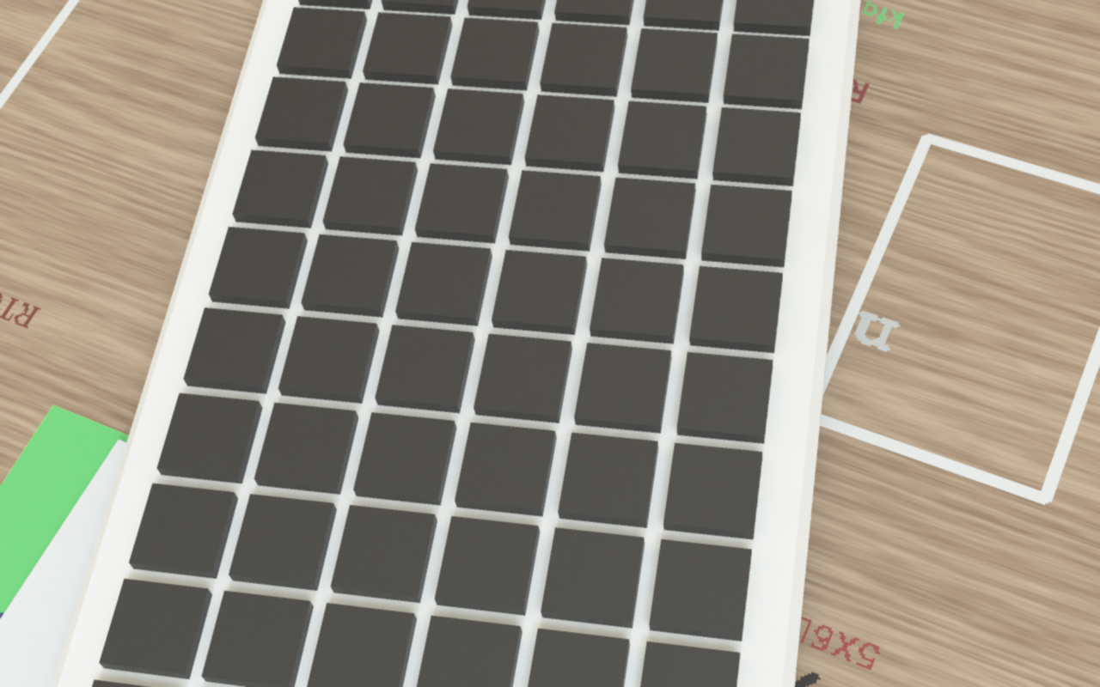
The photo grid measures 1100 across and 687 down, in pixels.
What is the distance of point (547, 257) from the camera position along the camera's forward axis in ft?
1.100

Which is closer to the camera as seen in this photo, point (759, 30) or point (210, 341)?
point (210, 341)

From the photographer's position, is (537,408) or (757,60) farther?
(757,60)

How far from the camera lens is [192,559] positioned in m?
0.311

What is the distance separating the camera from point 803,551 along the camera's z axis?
0.305 metres

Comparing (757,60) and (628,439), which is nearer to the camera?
(628,439)

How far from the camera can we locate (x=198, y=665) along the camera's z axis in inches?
11.98

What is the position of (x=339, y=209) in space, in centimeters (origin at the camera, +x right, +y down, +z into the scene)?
(-4.2, -2.7, 34.6)

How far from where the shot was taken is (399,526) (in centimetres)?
31.0

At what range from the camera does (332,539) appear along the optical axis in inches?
12.34

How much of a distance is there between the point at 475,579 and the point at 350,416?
0.041m

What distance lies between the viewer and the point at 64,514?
340mm

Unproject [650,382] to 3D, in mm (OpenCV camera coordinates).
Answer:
(19, 7, 319)

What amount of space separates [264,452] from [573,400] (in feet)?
0.191

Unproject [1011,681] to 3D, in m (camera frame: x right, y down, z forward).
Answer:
(0.082, 0.060, 0.305)

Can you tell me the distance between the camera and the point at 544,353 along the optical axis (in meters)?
0.325

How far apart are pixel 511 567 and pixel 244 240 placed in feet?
0.297

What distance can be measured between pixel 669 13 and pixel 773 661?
0.465 feet

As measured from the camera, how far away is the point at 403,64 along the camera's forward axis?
1.189ft

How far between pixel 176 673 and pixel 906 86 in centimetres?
19.4

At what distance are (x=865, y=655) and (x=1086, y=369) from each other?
0.240 ft
